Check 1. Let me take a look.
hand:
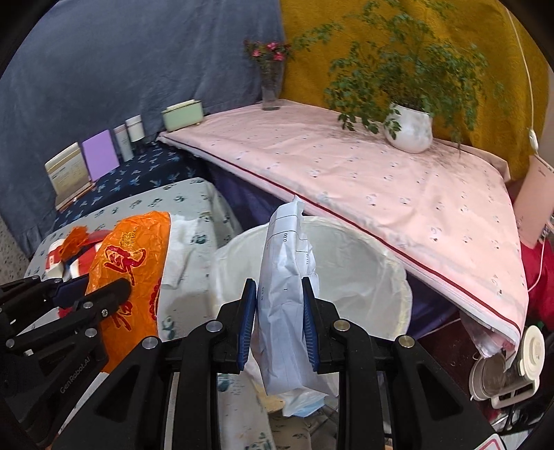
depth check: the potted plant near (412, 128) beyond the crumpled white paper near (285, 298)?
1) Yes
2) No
1
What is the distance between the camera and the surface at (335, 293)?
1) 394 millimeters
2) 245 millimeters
1
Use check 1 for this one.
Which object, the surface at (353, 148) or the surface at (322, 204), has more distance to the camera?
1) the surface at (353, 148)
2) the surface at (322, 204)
1
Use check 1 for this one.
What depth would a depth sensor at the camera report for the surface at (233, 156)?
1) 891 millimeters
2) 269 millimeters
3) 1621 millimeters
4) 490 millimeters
4
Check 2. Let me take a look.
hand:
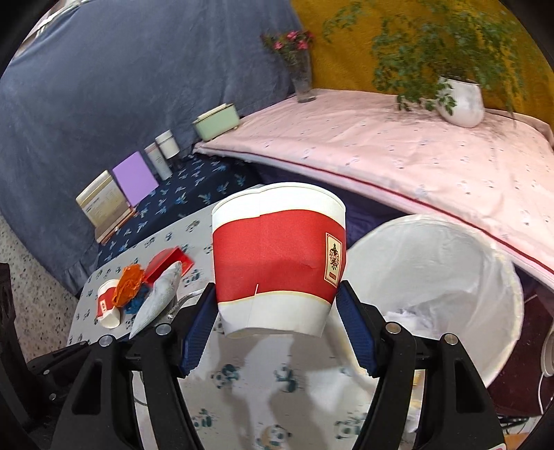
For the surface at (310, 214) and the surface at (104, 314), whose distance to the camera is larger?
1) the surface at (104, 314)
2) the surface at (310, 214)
1
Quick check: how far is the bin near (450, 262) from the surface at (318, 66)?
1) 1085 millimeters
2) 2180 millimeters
1
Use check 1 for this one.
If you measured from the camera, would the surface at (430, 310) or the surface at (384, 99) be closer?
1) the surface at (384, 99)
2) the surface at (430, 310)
2
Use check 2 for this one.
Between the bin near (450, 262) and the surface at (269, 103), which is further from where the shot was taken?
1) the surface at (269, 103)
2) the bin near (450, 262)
1
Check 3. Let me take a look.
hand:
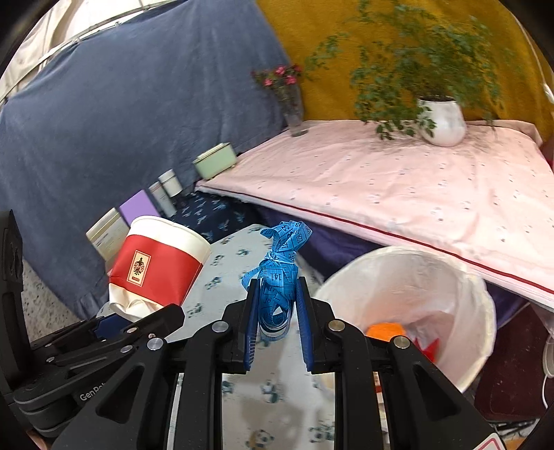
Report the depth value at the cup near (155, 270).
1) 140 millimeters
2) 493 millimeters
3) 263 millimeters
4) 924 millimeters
1
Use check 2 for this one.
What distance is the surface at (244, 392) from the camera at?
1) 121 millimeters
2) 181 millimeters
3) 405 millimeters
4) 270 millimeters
2
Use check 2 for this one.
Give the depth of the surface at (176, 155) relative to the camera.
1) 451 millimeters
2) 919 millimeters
2
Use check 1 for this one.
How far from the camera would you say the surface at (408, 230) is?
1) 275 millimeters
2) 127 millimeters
1
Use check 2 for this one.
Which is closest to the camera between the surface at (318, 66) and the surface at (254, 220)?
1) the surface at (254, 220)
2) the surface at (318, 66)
1
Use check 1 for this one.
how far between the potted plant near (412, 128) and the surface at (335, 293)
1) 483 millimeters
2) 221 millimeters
1
